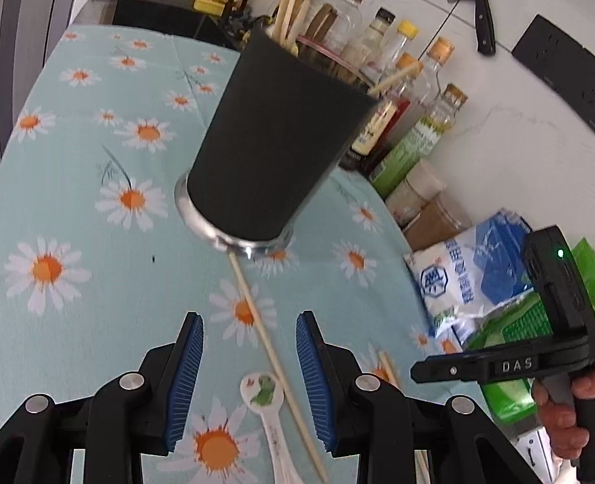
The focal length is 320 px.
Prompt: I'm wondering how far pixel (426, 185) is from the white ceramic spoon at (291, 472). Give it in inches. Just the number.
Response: 14.5

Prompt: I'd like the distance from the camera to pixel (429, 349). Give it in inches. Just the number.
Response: 12.9

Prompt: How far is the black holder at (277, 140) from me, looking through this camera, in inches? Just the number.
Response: 8.1

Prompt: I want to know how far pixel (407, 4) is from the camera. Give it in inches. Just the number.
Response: 18.2

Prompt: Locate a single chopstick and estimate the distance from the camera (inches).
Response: (276, 363), 8.7 inches

